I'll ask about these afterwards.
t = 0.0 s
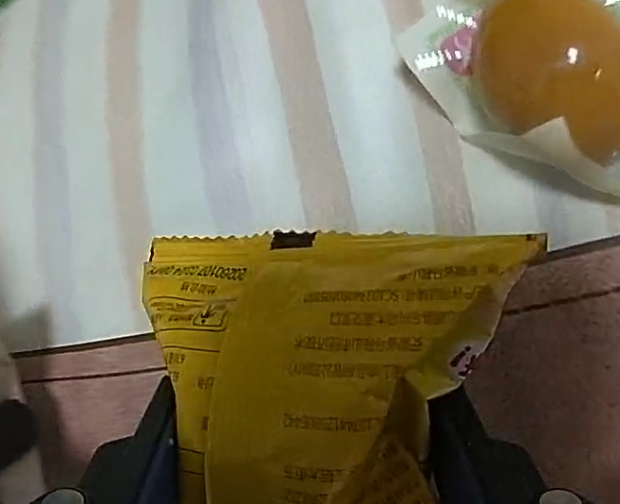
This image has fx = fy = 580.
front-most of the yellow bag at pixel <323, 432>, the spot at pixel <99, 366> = The yellow bag at pixel <323, 432>
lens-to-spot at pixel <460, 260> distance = 94 mm
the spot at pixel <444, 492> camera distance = 91 mm
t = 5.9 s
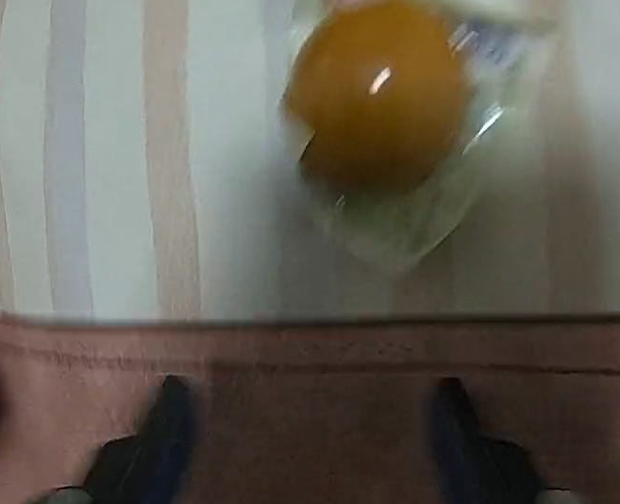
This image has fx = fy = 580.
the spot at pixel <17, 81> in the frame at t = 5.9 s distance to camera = 175 mm
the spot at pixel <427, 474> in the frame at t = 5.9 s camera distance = 125 mm
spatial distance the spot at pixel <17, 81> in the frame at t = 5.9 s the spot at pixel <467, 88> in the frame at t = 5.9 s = 147 mm
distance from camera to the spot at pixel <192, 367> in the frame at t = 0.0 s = 100 mm
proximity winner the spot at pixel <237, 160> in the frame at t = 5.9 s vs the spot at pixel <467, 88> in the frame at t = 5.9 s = The spot at pixel <467, 88> in the frame at t = 5.9 s
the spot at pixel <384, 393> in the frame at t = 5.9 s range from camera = 129 mm
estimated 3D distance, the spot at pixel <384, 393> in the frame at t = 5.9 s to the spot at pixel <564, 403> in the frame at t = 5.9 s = 41 mm
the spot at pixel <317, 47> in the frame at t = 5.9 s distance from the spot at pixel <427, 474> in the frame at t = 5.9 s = 97 mm
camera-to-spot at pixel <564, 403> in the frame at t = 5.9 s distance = 112 mm
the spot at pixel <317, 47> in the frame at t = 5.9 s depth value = 115 mm
